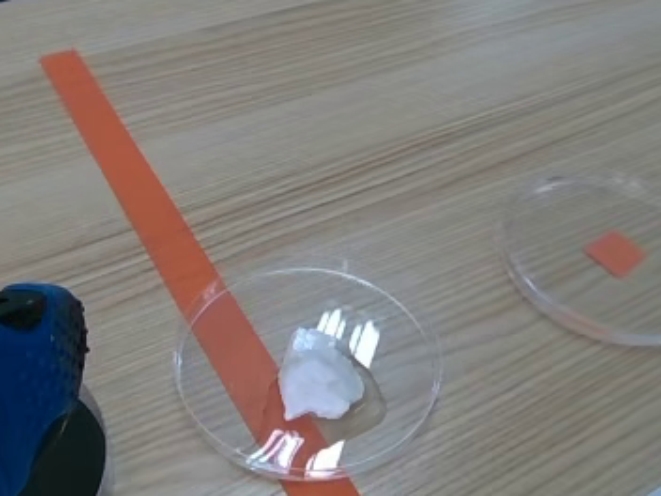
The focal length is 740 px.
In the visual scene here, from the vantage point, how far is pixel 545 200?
32.8 cm

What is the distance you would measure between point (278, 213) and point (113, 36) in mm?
160

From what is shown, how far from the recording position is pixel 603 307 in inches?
11.24

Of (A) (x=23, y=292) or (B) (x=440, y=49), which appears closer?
(A) (x=23, y=292)

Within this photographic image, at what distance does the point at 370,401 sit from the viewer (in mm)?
249

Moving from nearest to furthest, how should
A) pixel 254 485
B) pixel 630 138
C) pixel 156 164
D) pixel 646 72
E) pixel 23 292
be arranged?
pixel 23 292
pixel 254 485
pixel 156 164
pixel 630 138
pixel 646 72

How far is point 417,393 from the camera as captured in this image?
252 millimetres

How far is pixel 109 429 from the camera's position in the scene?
23.4 cm

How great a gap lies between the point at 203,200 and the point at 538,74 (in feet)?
0.643

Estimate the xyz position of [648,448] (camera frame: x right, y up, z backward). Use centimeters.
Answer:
(10.7, -6.7, -24.3)

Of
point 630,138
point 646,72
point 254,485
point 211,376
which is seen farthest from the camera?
point 646,72

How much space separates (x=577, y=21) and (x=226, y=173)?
24.1cm

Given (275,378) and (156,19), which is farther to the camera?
(156,19)

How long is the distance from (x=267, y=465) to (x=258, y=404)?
23 mm

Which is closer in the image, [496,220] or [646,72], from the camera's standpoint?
[496,220]

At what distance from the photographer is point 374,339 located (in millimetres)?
268

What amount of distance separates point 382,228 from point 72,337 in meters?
0.209

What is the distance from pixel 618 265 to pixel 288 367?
14.8cm

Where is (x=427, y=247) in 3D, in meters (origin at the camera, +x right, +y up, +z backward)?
(0.039, 0.000, -0.303)

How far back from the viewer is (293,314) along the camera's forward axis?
0.895ft

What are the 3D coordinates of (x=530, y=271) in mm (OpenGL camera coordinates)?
(80, -10, -296)

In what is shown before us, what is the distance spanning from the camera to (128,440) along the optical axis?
0.231 meters

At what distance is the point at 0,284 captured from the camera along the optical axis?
0.898 ft
